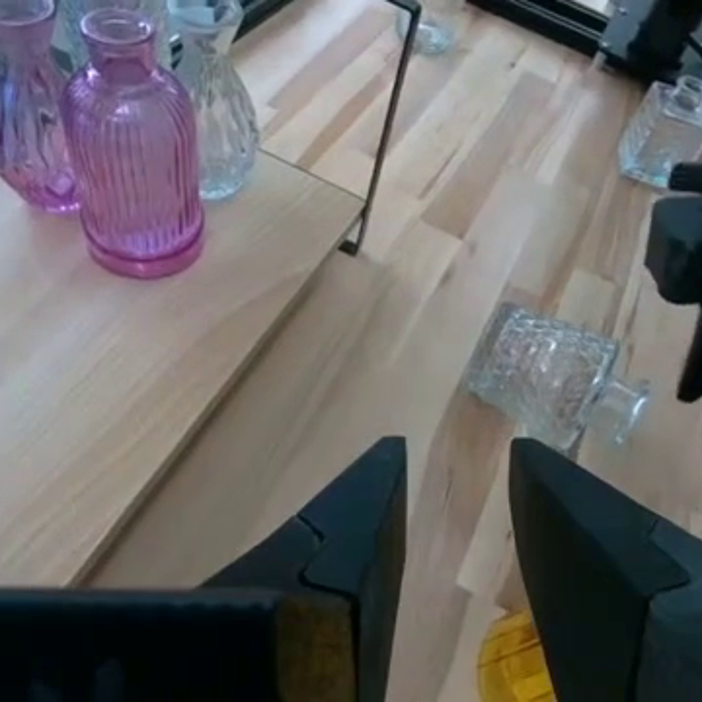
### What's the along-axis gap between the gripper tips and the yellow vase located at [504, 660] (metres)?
0.146

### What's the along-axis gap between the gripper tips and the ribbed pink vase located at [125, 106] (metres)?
0.207

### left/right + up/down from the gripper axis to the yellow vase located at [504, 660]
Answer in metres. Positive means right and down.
0.036, 0.192

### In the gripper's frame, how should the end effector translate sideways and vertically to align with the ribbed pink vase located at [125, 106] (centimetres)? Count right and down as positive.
-13.8, -6.5

